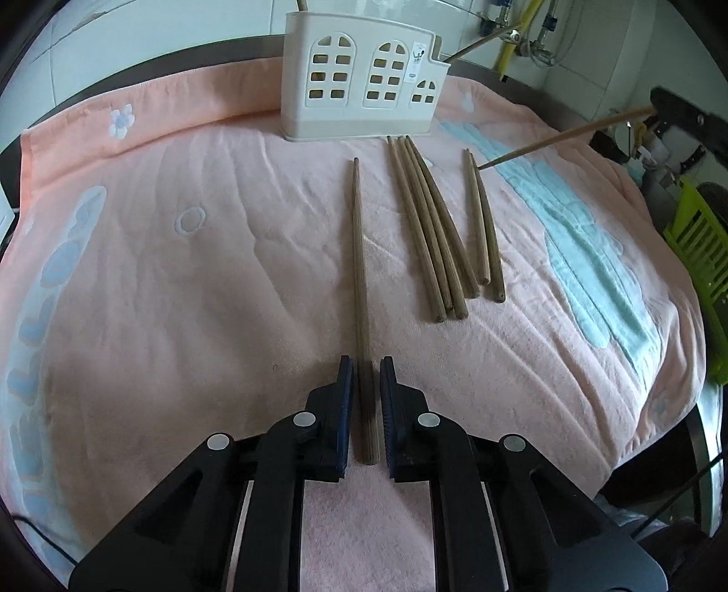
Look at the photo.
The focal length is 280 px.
Operator: Judging by depth only, is the spot at <375, 140> nearer to the viewer than the spot at <452, 319>?
Robot: no
Operator: Find the depth of the holder @ <359, 86>.
Robot: 228 millimeters
Operator: Locate a lone chopstick and estimate the distance from the camera (millimeters).
Robot: <361, 273>, 158 millimeters
Operator: What's the z-distance of the spot at <255, 417> from the camera?
Robot: 105 millimeters
